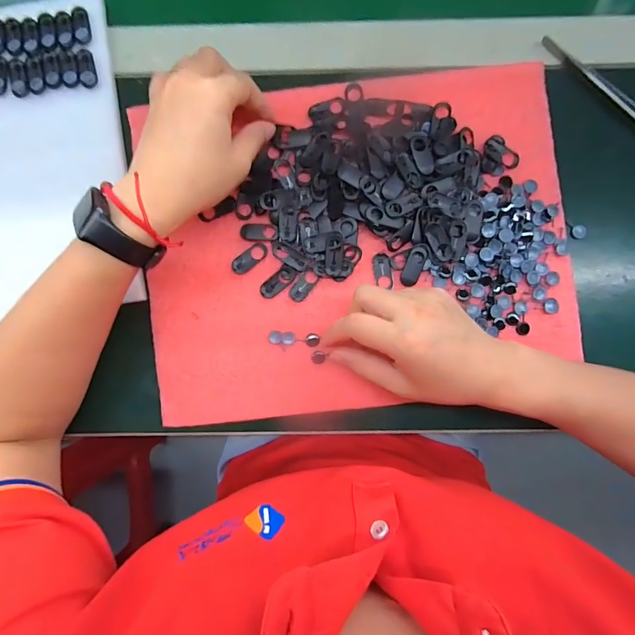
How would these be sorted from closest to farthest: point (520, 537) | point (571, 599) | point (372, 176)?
point (571, 599) → point (520, 537) → point (372, 176)

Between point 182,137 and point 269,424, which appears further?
point 269,424

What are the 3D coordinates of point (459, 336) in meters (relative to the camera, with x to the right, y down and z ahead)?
(0.095, 0.013, 0.267)

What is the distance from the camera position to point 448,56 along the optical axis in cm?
32.9

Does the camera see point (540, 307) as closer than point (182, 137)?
No

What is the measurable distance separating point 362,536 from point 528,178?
297 mm

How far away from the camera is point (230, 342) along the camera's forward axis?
32.1cm

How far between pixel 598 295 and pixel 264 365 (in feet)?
0.93

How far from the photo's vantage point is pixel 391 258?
0.32m

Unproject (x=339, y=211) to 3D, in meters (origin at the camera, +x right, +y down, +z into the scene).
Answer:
(0.018, -0.085, 0.318)

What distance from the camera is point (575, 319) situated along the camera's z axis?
32.0 centimetres

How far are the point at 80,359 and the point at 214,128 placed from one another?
7.37 inches

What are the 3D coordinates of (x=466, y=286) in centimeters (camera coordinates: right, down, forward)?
(11.9, -2.5, 31.8)

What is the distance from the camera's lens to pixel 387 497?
277 millimetres

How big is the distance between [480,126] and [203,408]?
0.32 metres

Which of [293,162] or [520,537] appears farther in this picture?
[293,162]

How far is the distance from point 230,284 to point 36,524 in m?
0.20

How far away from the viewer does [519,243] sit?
318 mm

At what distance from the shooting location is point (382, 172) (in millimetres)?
313

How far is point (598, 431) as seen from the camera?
275mm

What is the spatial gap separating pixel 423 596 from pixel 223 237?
0.27m

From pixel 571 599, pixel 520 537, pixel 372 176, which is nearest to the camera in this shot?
pixel 571 599

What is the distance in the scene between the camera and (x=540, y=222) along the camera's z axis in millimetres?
320
